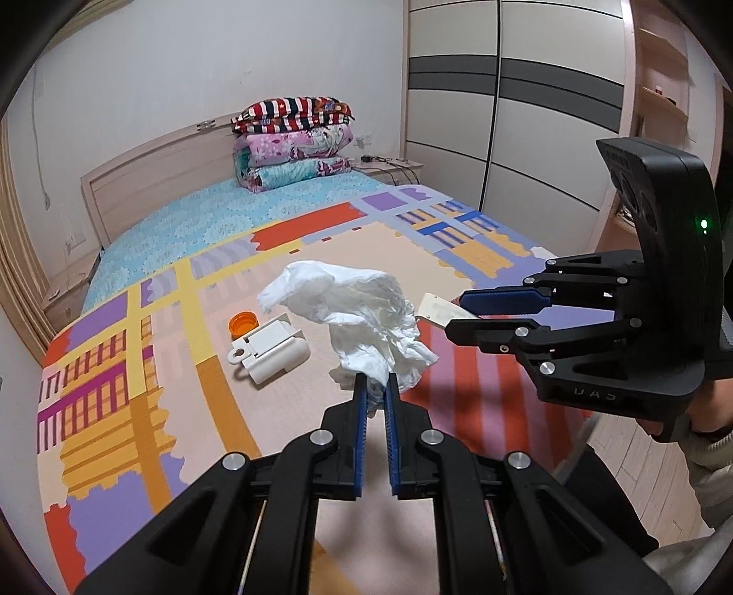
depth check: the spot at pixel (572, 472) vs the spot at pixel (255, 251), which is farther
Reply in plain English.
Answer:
the spot at pixel (255, 251)
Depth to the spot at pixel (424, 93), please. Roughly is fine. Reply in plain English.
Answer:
Roughly 168 cm.
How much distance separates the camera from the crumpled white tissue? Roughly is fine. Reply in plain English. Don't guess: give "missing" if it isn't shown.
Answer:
11 cm, roughly.
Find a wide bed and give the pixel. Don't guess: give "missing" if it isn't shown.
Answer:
(192, 229)
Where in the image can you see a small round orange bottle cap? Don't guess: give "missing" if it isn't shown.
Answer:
(243, 324)
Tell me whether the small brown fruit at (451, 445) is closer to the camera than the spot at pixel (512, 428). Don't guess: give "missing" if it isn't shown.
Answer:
missing
